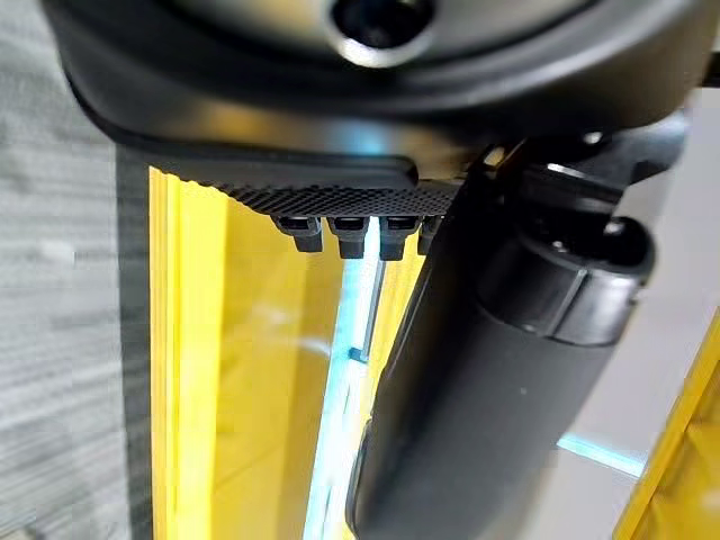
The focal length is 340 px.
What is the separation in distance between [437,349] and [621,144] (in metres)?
0.047

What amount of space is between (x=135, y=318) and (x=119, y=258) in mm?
131

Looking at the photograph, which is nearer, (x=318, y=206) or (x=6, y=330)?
(x=318, y=206)

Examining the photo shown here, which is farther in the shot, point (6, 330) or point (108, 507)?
point (108, 507)

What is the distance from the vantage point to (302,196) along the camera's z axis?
0.312 feet

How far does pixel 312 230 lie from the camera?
0.163m

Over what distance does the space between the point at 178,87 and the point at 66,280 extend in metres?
0.708

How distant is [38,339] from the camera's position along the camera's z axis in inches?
21.61

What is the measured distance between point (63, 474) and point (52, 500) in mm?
52

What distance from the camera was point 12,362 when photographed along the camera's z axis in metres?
0.526

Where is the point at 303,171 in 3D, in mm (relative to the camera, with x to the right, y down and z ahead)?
(-15, -22, 66)

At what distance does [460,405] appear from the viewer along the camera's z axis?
0.223ft

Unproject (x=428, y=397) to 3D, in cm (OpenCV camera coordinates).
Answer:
(1.0, 2.4, 7.1)

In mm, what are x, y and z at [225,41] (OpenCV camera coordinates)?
(-20, -32, 45)

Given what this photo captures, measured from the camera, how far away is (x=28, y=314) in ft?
1.736

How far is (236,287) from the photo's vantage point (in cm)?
59.2

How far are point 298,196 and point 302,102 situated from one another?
4.7cm

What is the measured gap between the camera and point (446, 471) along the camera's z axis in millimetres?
76

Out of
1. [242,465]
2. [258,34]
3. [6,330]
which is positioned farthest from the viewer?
[242,465]

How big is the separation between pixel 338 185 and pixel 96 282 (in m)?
0.717

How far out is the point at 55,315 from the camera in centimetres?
56.2

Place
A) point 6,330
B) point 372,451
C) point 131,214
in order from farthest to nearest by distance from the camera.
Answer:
1. point 131,214
2. point 6,330
3. point 372,451

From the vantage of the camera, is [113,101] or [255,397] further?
[255,397]
